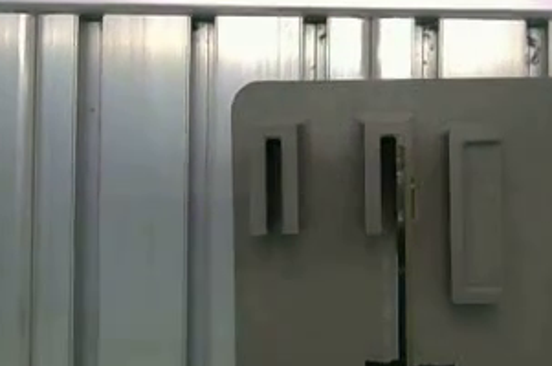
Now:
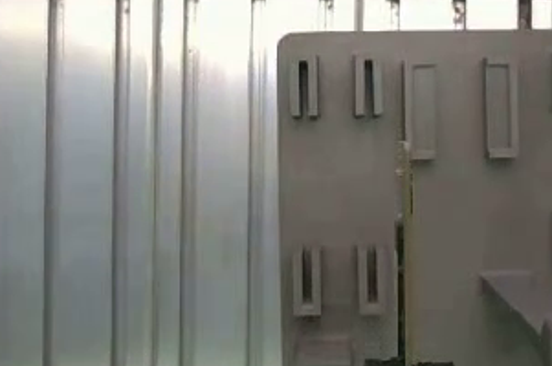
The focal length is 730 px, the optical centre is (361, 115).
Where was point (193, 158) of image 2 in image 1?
[93, 290]
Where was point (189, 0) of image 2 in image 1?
[89, 27]
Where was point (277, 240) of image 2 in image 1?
out of view
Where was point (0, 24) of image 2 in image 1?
out of view
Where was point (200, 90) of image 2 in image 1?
[106, 177]
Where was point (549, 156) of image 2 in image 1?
out of view
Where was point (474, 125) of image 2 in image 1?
out of view
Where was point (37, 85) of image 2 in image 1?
out of view
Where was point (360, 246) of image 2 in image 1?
out of view
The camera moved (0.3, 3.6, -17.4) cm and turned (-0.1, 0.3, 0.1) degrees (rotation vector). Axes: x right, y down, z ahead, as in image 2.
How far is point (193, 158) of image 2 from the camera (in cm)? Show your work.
In image 1: (93, 290)
Lens distortion: small
Without the rotation = (93, 290) rotated by (0.1, -0.3, -0.1) degrees = (89, 289)
Disparity in y = 289 - 158 = 131 px
Pixels from centre = 289 - 115 = 174 px
Depth = (focal length * move down - pixels from centre * move ahead) / disparity = (730 * 3.6 - 174 * (-17.4)) / 131 = (2628 - (-3027.6)) / 131 = 5655.6 / 131 = 43.2 cm
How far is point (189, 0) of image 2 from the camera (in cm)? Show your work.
In image 1: (89, 27)
Lens distortion: small
Without the rotation = (89, 27) rotated by (0.1, -0.3, -0.1) degrees = (84, 26)
Disparity in x = 84 - 189 = -105 px
Pixels from centre = 84 - 361 = -277 px
Depth = (focal length * move right - pixels from centre * move ahead) / disparity = (730 * 0.3 - (-277) * (-17.4)) / (-105) = (219 - 4819.8) / (-105) = -4600.8 / (-105) = 43.8 cm
